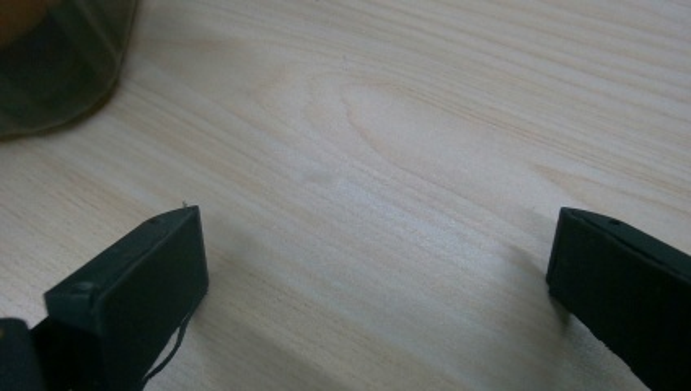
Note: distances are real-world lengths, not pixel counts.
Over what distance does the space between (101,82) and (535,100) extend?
159 mm

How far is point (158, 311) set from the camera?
0.068 meters

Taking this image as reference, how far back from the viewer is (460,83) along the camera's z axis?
13.1cm

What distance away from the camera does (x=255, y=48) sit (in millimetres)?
140

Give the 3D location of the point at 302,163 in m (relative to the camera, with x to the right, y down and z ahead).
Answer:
(-0.014, -0.011, 0.116)

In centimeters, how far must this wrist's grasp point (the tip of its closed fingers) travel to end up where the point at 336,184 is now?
1.6

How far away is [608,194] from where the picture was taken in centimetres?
11.0

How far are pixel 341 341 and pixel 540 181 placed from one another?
79mm

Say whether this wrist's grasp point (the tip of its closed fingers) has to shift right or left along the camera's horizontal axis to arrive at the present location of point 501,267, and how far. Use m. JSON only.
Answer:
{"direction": "right", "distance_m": 0.036}

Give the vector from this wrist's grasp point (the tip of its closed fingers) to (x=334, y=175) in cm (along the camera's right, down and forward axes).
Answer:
(-1.2, -1.5, 0.2)

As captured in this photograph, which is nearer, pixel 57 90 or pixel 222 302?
pixel 222 302

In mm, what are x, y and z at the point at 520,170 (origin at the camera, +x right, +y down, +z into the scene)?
(57, -9, 115)

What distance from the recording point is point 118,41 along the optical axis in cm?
13.7

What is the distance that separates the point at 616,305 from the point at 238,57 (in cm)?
14.0

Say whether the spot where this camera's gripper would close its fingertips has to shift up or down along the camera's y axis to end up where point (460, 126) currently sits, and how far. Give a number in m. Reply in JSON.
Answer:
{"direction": "up", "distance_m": 0.033}

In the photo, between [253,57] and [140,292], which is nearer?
[140,292]

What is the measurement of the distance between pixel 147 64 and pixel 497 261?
0.474 ft

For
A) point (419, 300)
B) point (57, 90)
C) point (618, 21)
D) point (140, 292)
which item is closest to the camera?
point (140, 292)

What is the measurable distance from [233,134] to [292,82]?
30mm

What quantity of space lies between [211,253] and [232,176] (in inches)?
1.01

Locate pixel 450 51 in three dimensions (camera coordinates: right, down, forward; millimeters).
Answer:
(42, -57, 139)

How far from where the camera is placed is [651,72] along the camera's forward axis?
0.133m

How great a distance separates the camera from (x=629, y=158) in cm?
11.6

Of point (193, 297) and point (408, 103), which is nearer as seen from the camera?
point (193, 297)

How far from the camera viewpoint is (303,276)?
100 millimetres

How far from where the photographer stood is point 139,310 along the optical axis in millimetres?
62

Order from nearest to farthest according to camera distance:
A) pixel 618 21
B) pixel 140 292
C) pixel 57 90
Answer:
pixel 140 292 < pixel 57 90 < pixel 618 21
